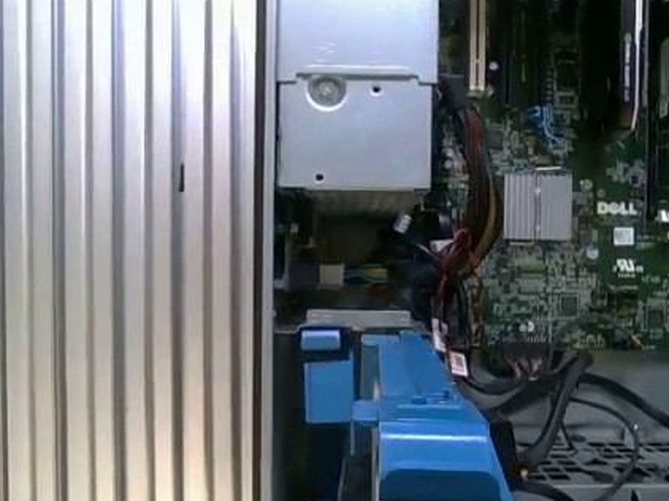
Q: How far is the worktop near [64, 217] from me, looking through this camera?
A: 42.0 cm
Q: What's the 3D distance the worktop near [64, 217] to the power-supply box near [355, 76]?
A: 25.1 cm
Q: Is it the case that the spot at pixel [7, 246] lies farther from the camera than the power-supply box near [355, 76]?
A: yes
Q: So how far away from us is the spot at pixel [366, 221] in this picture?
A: 38.7 cm
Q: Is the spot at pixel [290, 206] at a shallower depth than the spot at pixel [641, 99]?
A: yes
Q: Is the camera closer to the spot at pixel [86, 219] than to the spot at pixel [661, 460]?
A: no
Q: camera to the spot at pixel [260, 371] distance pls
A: 25.2 cm
